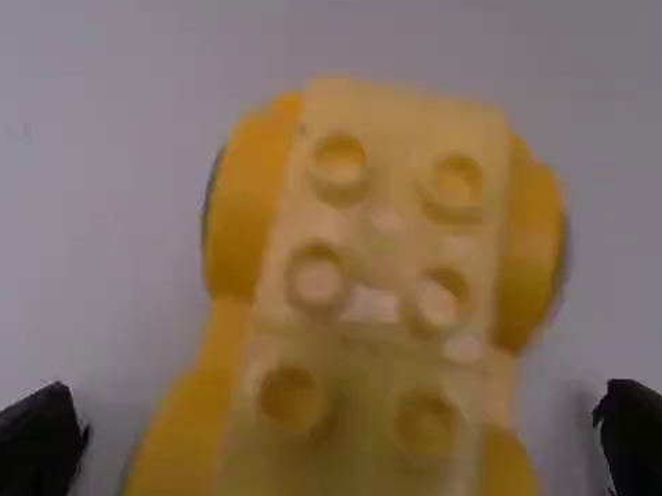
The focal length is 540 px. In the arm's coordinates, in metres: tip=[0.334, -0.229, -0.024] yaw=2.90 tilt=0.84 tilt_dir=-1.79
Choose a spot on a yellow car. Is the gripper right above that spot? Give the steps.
Yellow car: pixel (371, 234)
Where the gripper would land: (342, 412)
Offset right in the picture ≈ 0.005 m
Offset up in the picture ≈ 0.023 m
Picture right, in the arm's axes = (cos(yaw), sin(yaw)) = (cos(2.90), sin(2.90)) = (-0.971, 0.239)
Picture up, in the arm's axes = (-sin(yaw), cos(yaw)) = (-0.239, -0.971)
Move = offset right × picture right + offset up × picture up = 0.005 × (-0.971, 0.239) + 0.023 × (-0.239, -0.971) = (-0.010, -0.021) m
New position = tip + move = (0.334, -0.229) + (-0.010, -0.021) = (0.324, -0.250) m
Length of the move = √((-0.010)² + (-0.021)²) = 0.023 m
Lined up (within 0.02 m)? 0.023 ≥ 0.02, so no
